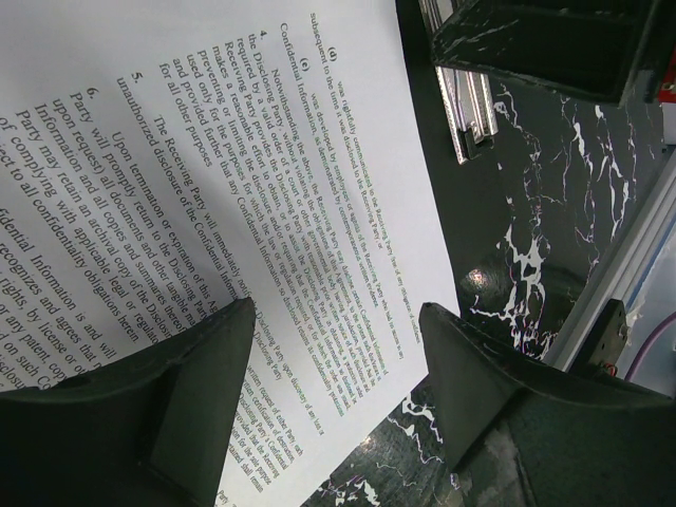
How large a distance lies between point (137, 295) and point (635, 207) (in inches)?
17.65

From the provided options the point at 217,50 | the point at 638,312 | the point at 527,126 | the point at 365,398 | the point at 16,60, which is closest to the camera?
the point at 16,60

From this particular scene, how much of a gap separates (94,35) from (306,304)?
0.371ft

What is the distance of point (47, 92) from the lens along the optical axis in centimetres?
10.5

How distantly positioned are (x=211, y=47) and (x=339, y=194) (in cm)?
7.1

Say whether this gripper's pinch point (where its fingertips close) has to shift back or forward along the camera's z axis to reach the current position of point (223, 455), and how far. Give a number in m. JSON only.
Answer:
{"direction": "back", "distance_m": 0.031}

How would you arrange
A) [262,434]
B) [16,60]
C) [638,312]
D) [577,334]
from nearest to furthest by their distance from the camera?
[16,60] → [262,434] → [577,334] → [638,312]

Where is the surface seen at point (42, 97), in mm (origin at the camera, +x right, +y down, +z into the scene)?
(-76, -41, 105)

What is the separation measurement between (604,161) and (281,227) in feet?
0.982

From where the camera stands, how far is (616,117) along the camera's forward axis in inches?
12.84

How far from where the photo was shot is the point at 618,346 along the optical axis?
0.412m

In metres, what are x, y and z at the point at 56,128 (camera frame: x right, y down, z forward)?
(-0.075, -0.034, 0.108)

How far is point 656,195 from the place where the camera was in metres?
0.432

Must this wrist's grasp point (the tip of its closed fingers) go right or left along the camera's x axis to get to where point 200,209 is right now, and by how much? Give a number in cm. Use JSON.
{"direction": "left", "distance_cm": 4.4}

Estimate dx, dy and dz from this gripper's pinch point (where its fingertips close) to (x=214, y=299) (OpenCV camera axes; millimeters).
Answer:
(-42, -4, -4)

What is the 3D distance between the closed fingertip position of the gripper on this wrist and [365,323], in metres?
0.049

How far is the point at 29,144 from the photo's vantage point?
4.13 inches

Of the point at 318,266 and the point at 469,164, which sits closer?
the point at 318,266

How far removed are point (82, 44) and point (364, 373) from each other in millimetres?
167

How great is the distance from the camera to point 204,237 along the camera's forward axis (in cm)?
13.8

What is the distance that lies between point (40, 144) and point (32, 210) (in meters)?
0.018

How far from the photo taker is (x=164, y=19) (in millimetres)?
118

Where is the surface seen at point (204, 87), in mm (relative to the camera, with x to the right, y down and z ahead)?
(-42, -54, 129)

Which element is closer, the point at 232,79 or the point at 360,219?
the point at 232,79

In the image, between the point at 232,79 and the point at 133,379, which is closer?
the point at 133,379

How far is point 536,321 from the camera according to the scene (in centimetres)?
30.8

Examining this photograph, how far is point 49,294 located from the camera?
11.4 centimetres
